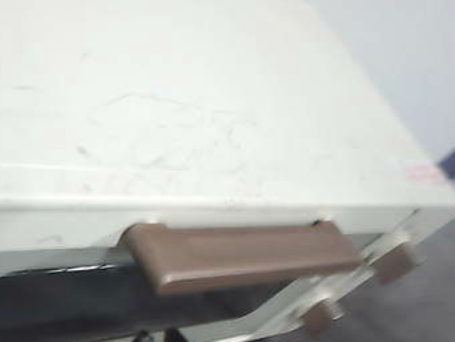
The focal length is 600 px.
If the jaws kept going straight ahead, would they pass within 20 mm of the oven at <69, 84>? Nope.
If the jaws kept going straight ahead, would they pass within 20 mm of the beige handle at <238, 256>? Nope.
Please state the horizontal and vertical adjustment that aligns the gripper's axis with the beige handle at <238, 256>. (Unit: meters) 0.032 m to the right, 0.035 m down.
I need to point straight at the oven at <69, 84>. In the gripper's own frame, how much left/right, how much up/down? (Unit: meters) 0.035 m to the left, 0.033 m up.
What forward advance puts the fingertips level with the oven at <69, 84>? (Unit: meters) 0.118 m.
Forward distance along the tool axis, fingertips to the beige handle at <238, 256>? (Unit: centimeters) 10.9 cm.
